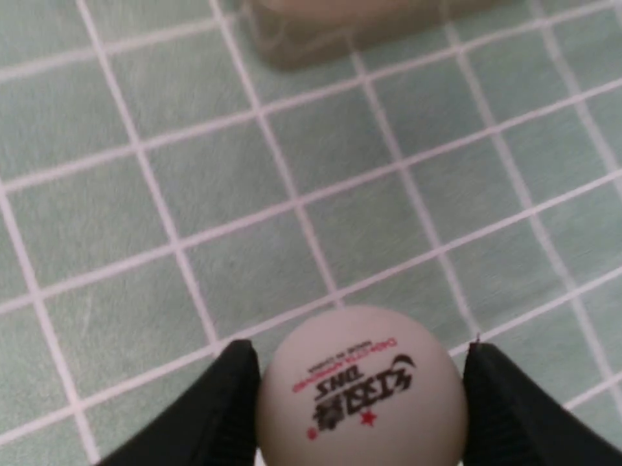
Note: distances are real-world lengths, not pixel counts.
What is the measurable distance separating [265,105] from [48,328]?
10.8cm

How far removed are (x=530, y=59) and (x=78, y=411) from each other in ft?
0.743

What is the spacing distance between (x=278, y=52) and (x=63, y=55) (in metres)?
0.076

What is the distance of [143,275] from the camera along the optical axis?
20.3 centimetres

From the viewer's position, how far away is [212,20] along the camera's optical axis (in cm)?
22.7

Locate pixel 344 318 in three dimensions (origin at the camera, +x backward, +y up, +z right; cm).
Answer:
(-10.7, -1.6, 0.6)

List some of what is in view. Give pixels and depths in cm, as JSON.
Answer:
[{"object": "logo-printed ball", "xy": [363, 388], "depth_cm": 9.5}]

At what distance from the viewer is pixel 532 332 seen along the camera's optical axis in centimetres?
22.9

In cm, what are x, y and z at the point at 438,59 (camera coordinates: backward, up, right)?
(-24.5, 7.3, 5.4)

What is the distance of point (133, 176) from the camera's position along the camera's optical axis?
209 mm

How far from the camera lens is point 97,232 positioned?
0.203 meters

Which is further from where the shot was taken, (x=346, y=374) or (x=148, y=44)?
(x=148, y=44)

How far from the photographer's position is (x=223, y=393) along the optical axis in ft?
0.308

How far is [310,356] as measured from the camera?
101 mm

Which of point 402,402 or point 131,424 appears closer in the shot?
point 402,402

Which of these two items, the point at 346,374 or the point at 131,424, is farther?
the point at 131,424

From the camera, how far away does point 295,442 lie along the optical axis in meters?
0.095

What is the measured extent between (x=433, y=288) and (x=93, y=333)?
122 mm
